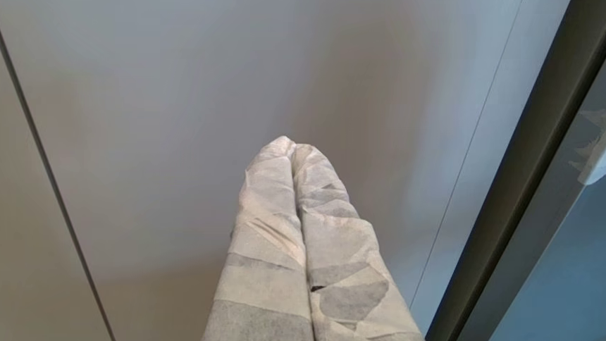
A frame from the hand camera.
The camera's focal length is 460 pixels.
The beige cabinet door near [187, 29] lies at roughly 32.6 cm from the camera.
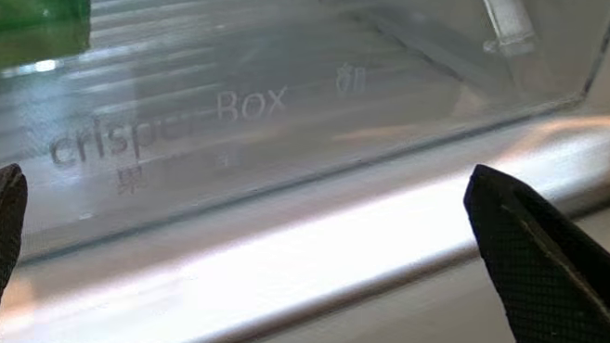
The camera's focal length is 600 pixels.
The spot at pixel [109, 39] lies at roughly 30.4 cm from the camera.
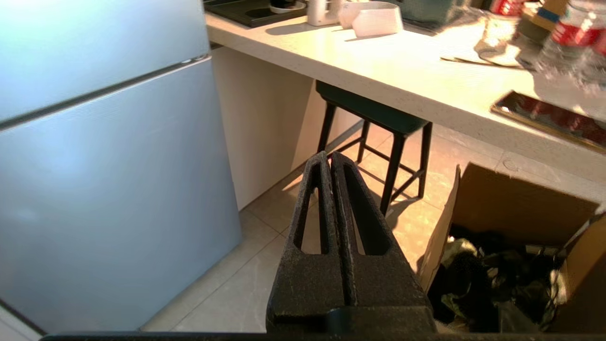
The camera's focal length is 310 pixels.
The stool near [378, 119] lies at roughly 92.2 cm from the camera.
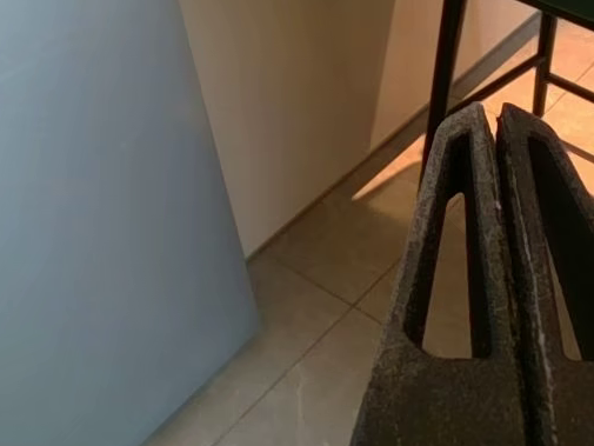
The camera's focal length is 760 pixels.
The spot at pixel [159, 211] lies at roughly 97.7 cm from the camera.
